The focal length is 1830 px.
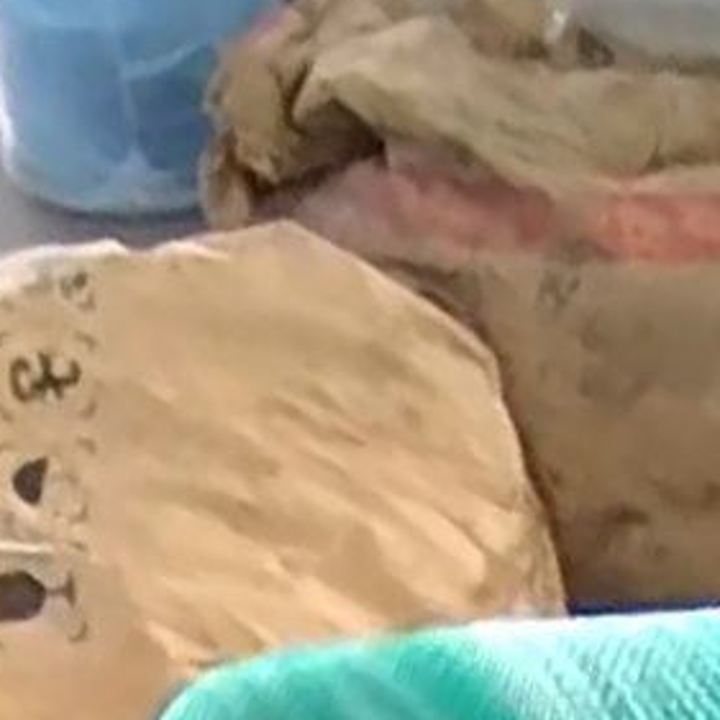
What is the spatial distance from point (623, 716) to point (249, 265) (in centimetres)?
80.5

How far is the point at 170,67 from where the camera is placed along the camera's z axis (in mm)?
1512

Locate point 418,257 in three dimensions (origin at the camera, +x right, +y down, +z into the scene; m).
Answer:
(0.035, -0.061, 1.086)

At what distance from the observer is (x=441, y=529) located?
976mm

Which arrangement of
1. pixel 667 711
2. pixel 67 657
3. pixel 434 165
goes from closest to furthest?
pixel 667 711
pixel 67 657
pixel 434 165

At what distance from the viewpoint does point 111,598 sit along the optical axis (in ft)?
2.982

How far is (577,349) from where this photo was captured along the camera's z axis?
1049 millimetres

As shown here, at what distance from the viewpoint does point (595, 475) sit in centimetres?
106.8

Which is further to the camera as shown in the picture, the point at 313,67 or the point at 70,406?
the point at 313,67

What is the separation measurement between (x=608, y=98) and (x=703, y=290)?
0.520ft

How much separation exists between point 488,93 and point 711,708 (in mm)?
929

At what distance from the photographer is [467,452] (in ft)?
3.281

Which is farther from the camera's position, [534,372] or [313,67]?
[313,67]

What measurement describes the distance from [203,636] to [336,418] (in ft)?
0.493

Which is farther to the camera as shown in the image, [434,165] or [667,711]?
[434,165]

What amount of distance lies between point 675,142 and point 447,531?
0.332m

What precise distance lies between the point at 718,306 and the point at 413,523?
8.78 inches

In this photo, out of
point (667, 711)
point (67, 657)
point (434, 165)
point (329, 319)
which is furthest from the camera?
point (434, 165)

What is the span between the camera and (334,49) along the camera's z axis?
1.205 metres

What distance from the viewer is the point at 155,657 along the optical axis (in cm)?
90.6

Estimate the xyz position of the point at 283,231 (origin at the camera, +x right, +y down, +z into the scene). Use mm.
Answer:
(-42, -70, 1012)

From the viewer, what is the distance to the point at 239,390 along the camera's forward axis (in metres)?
0.984

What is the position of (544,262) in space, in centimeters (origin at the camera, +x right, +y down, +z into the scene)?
(10.3, -5.4, 102.6)
